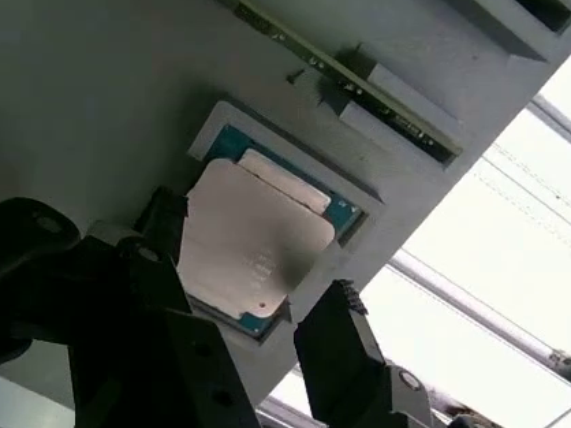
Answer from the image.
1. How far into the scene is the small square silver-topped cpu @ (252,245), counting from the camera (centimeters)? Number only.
15.7
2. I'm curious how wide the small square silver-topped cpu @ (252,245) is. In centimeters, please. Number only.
4.0
